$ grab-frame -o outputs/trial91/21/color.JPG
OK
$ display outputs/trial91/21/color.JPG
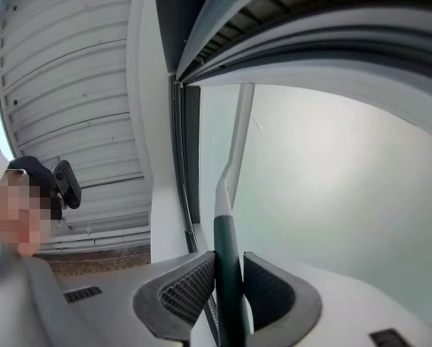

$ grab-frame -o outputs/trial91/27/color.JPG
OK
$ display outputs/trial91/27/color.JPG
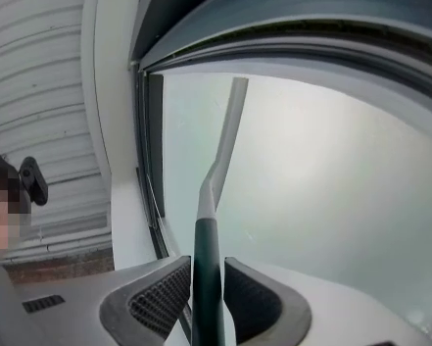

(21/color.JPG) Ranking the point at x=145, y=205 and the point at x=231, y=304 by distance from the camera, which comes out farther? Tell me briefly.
Looks like the point at x=145, y=205.
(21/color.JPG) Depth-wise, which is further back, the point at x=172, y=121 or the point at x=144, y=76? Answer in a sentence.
My answer is the point at x=144, y=76.
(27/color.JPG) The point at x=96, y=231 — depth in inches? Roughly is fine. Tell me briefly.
Looks like 54 inches.
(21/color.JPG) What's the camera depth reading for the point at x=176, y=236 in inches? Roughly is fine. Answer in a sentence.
It's roughly 34 inches from the lens.
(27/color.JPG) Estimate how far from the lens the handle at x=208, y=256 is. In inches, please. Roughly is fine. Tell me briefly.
Around 4 inches.
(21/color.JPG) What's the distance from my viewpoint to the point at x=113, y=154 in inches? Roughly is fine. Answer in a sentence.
Its depth is about 55 inches.
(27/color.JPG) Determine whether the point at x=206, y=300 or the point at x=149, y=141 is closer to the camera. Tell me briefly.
Looks like the point at x=206, y=300.
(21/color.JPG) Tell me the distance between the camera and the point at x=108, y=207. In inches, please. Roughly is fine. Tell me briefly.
67 inches or so.
